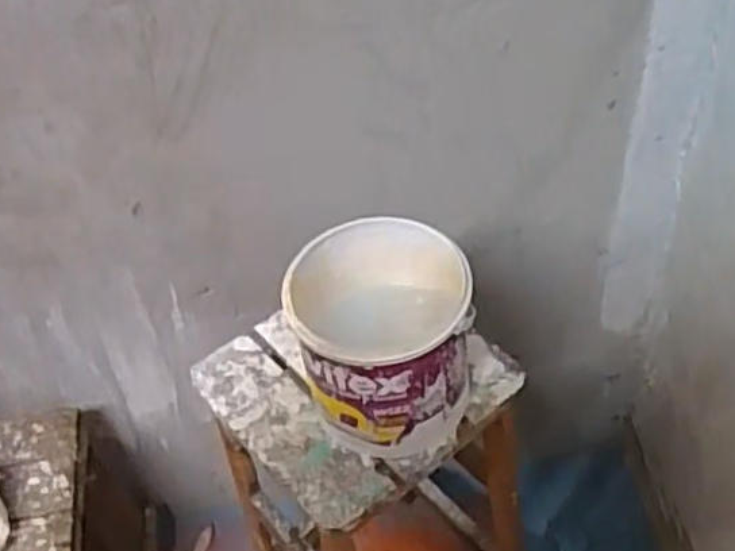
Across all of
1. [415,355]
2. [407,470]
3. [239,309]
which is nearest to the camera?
[415,355]

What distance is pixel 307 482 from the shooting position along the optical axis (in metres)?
0.942

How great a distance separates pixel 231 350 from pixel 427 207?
1.049ft

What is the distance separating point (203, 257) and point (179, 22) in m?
0.352

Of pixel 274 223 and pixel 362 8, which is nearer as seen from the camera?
pixel 362 8

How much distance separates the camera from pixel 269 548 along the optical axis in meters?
1.371

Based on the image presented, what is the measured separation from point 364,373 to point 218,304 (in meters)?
0.509

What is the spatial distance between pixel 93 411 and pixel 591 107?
888mm

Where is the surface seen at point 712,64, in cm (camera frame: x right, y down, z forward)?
(39.9, -24.2, 103.6)

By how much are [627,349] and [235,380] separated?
69.4 centimetres

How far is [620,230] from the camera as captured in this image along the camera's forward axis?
4.089 feet

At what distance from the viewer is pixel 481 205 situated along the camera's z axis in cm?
118.4

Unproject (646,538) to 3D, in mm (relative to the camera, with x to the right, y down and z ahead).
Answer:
(474, 447, 1473)

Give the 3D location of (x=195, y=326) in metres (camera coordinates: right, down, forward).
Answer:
(-0.257, 0.078, 1.332)

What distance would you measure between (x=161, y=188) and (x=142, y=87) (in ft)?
0.469

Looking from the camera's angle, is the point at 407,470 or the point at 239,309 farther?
the point at 239,309

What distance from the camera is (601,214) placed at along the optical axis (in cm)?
120.6

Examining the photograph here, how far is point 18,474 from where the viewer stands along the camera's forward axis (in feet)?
4.102

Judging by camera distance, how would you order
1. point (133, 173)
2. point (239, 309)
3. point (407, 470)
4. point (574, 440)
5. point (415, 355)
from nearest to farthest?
1. point (415, 355)
2. point (407, 470)
3. point (133, 173)
4. point (239, 309)
5. point (574, 440)

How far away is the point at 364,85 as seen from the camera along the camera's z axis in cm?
103.5

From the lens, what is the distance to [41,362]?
4.405ft

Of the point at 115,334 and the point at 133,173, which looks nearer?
the point at 133,173

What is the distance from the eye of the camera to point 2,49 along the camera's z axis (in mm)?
994
